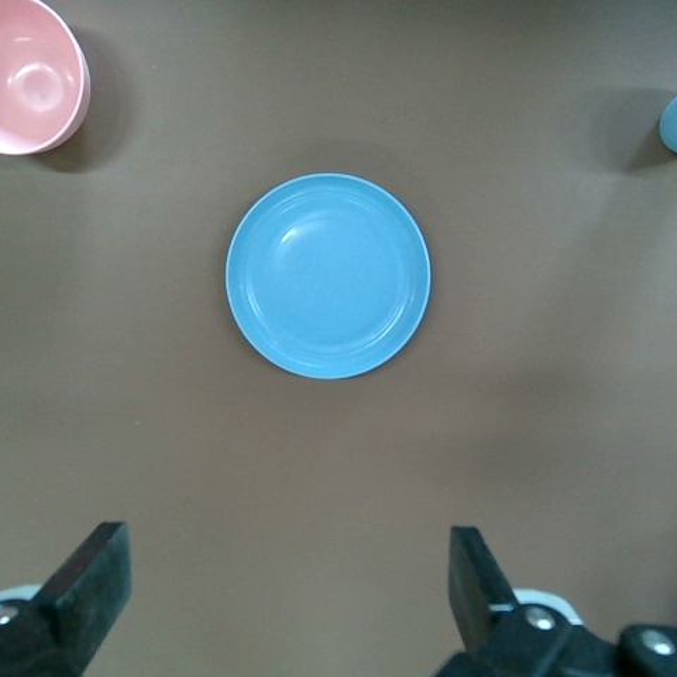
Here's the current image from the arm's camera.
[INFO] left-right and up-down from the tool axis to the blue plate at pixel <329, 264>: right 1 centimeter, up 9 centimeters
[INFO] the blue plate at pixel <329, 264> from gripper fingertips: 41 centimeters
